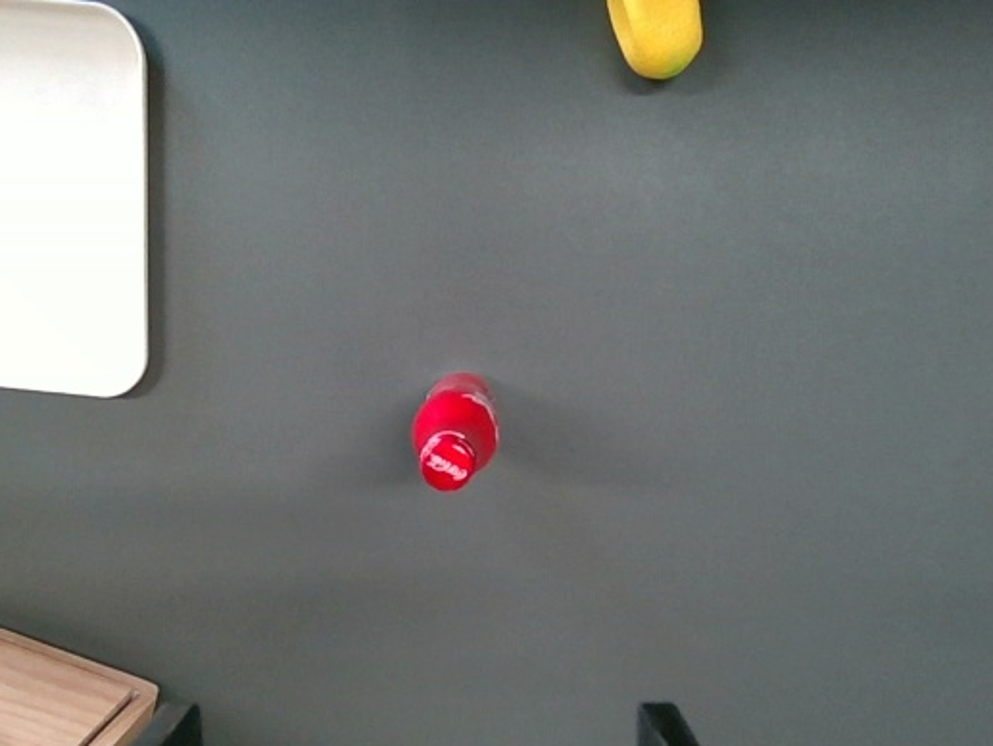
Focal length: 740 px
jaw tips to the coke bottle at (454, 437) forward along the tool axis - 0.232 m
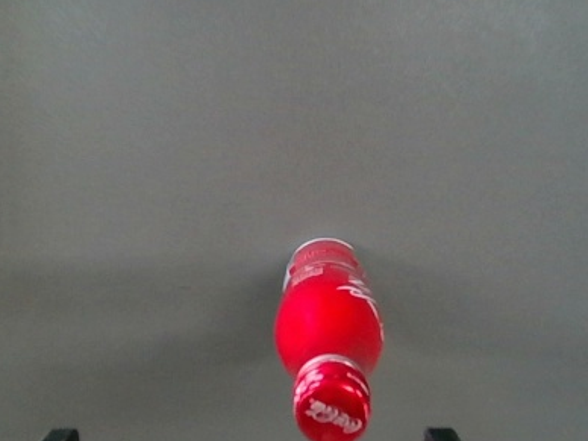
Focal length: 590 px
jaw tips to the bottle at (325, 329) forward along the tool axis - 0.070 m
